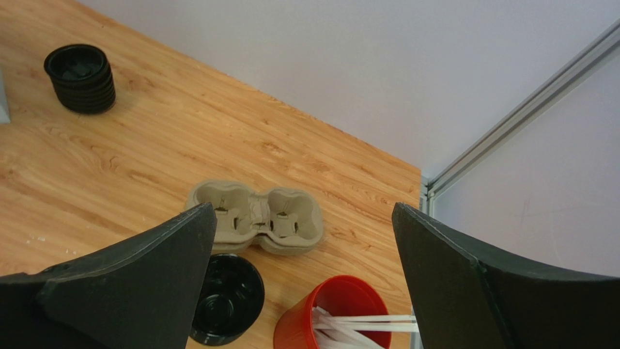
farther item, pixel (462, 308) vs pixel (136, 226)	pixel (136, 226)
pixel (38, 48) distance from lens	61.2 centimetres
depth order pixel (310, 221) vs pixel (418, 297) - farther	pixel (310, 221)
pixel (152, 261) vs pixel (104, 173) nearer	pixel (152, 261)
